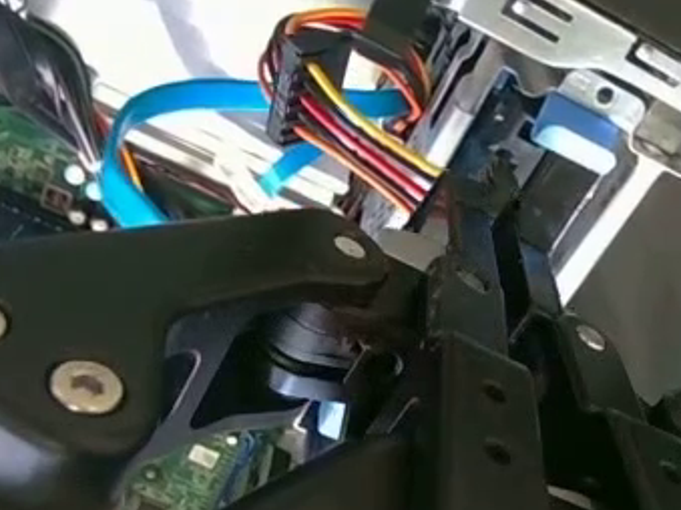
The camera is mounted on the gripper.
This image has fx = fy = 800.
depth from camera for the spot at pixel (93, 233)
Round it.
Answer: Roughly 10 cm
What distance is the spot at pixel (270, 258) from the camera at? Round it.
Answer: Roughly 11 cm
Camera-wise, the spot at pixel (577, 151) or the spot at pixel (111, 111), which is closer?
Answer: The spot at pixel (577, 151)
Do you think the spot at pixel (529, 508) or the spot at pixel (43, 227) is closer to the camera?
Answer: The spot at pixel (529, 508)
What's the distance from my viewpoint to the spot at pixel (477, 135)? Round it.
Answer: Roughly 17 cm
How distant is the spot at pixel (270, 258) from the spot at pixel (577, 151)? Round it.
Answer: Roughly 7 cm
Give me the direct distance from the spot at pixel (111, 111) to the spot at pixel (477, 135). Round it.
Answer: Roughly 20 cm
